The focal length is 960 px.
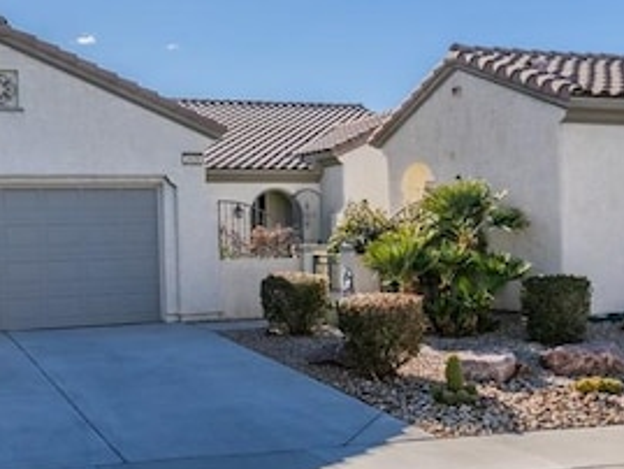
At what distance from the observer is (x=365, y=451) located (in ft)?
28.0

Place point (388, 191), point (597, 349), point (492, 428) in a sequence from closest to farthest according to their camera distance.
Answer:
point (492, 428), point (597, 349), point (388, 191)

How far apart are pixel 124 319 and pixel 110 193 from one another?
216 cm

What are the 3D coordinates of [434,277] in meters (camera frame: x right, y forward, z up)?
(1.85, 14.85, -0.65)

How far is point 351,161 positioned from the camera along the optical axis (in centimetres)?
2296

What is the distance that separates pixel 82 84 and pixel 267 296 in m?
4.75

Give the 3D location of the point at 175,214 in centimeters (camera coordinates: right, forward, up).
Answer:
(-238, 1647, 34)

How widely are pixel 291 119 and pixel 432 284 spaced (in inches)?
611

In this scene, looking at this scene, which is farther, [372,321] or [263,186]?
[263,186]

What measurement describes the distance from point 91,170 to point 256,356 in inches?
195

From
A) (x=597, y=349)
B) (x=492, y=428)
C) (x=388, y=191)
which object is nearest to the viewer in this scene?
(x=492, y=428)

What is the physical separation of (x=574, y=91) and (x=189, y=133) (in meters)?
6.36

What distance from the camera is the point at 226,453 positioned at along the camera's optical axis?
830 centimetres

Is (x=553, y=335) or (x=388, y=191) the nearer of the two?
(x=553, y=335)

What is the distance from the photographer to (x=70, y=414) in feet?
31.5

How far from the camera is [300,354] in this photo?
13.2 m

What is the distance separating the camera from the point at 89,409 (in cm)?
981

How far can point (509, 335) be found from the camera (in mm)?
15110

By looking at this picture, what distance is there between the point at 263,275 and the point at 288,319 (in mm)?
2605

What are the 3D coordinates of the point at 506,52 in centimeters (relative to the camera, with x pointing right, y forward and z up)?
(373, 1887, 352)

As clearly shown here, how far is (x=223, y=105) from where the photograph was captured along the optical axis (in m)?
30.6

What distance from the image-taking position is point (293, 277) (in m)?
15.1

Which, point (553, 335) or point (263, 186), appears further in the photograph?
point (263, 186)
